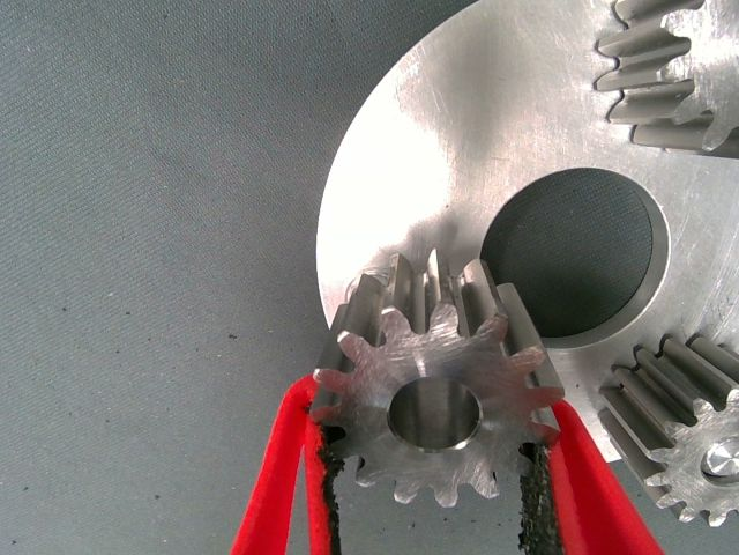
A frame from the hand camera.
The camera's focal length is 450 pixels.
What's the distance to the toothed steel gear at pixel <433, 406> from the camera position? 7.8 cm
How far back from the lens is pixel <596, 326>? 12.8 cm
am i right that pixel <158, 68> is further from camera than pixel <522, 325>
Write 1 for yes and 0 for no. 1
